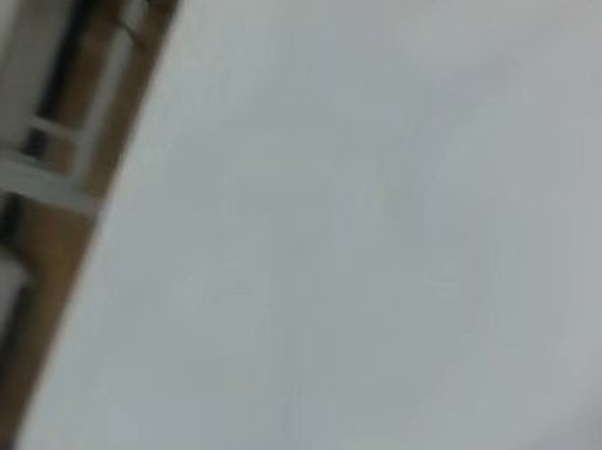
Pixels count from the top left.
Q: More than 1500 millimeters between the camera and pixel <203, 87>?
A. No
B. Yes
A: A.
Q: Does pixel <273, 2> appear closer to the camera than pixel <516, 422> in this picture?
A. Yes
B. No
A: B.
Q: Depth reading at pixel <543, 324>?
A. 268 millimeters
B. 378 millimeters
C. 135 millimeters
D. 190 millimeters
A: B.
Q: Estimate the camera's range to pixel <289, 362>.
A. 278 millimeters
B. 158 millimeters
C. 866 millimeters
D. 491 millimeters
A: D.
